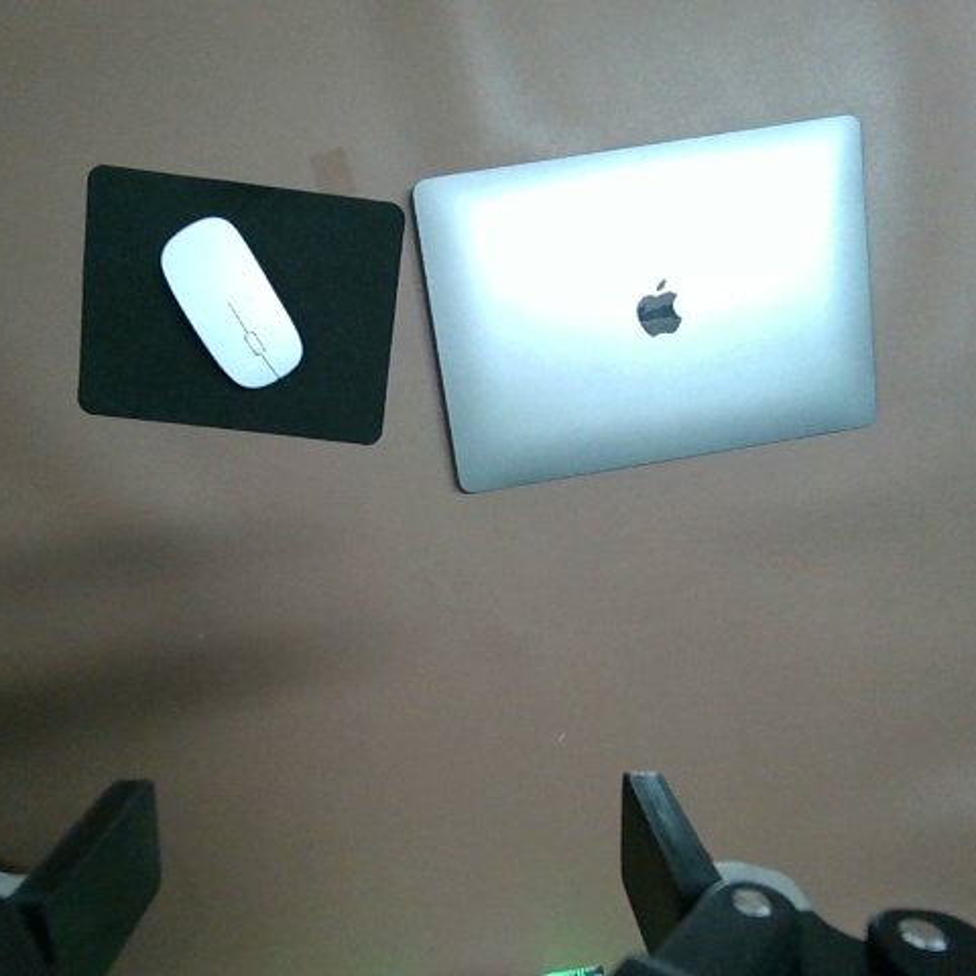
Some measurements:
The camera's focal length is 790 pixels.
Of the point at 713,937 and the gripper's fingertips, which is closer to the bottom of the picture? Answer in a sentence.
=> The point at 713,937 is closer to the bottom edge than the gripper's fingertips.
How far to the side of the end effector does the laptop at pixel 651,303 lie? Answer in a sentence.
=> With respect to the gripper tips, the lateral displacement of the laptop at pixel 651,303 is 5.9 inches to the right.
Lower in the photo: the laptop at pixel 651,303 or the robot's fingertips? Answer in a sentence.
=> The robot's fingertips are lower in the photo.
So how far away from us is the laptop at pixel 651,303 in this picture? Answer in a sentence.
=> The laptop at pixel 651,303 is at a depth of 21.0 inches.
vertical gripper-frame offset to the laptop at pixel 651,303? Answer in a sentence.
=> To bring the jaws onto the laptop at pixel 651,303 vertically in the wrist view, the gripper should travel 6.3 inches up.
